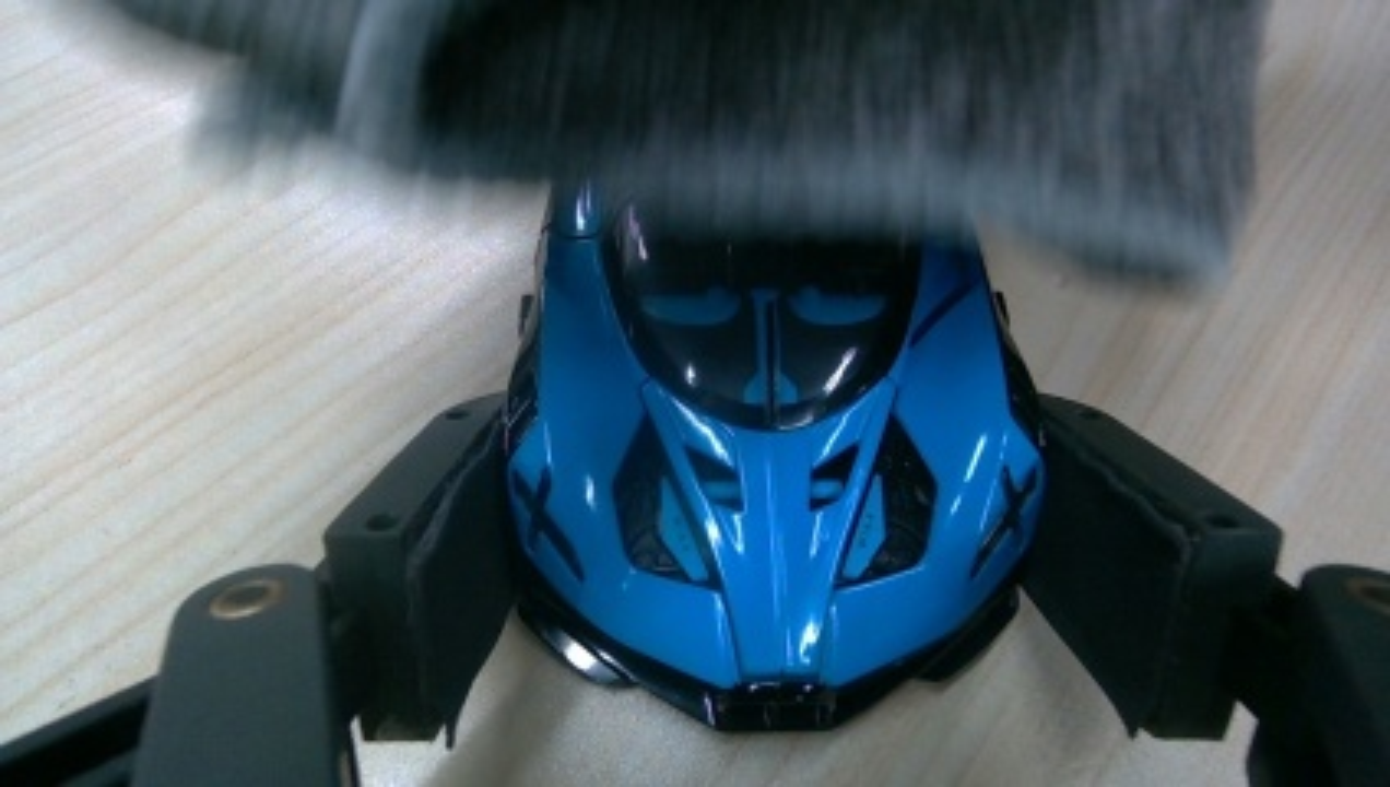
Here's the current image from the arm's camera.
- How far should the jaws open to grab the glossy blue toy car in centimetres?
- 6.1 centimetres.
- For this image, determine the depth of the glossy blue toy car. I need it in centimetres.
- 8.1 centimetres.
